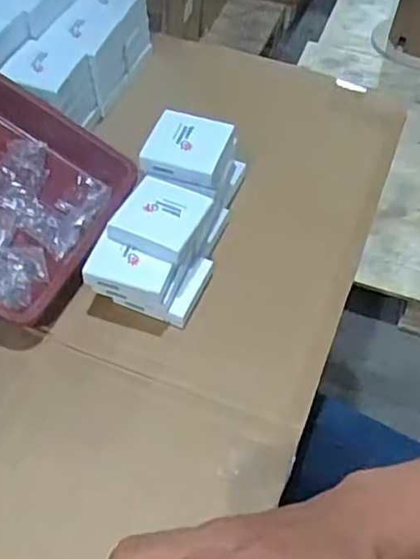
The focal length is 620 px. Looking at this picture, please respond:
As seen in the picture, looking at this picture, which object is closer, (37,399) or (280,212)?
(37,399)

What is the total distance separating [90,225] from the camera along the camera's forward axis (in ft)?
2.33

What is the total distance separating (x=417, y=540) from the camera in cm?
32.2

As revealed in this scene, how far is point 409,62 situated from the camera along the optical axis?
2.04 m

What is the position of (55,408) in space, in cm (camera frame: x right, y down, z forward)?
(-15.0, 12.5, 59.1)

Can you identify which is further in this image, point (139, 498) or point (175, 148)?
point (175, 148)

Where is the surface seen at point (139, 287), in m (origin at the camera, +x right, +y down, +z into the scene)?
(-0.071, 0.008, 0.619)

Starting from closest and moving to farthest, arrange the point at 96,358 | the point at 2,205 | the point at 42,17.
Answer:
the point at 96,358
the point at 2,205
the point at 42,17

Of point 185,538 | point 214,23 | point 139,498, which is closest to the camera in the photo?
point 185,538

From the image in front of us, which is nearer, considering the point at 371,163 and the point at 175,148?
the point at 175,148

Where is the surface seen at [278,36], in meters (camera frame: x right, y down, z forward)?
(0.216, -0.776, 2.022)

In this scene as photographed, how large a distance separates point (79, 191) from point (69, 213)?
4.0 centimetres

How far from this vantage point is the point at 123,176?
74.2cm

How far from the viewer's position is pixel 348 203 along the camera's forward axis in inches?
42.59

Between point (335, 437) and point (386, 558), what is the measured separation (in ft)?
1.19

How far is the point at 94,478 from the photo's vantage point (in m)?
0.57

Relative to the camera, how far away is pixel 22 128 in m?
0.74

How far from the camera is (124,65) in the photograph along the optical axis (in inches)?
33.39

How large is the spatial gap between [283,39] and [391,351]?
3.545 ft

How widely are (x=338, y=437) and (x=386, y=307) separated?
0.89m

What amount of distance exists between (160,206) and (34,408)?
0.24 meters

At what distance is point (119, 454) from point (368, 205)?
691 millimetres

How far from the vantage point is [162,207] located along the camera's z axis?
2.129 ft
